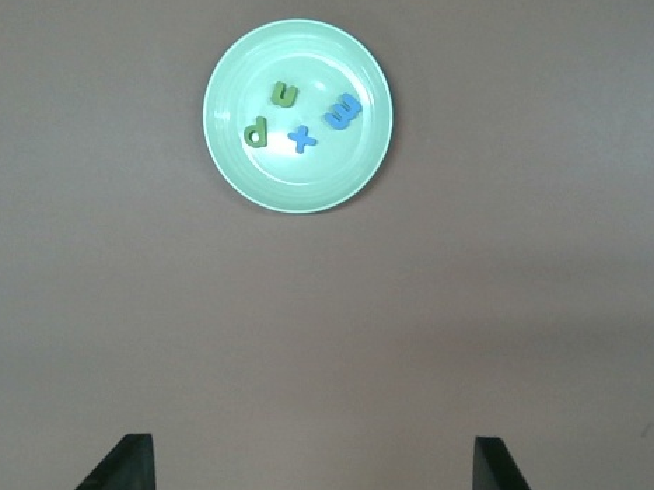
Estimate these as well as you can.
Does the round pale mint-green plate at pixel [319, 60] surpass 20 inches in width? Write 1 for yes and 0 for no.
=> 0
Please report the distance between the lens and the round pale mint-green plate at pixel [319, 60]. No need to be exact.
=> The depth of the round pale mint-green plate at pixel [319, 60] is 23 inches.
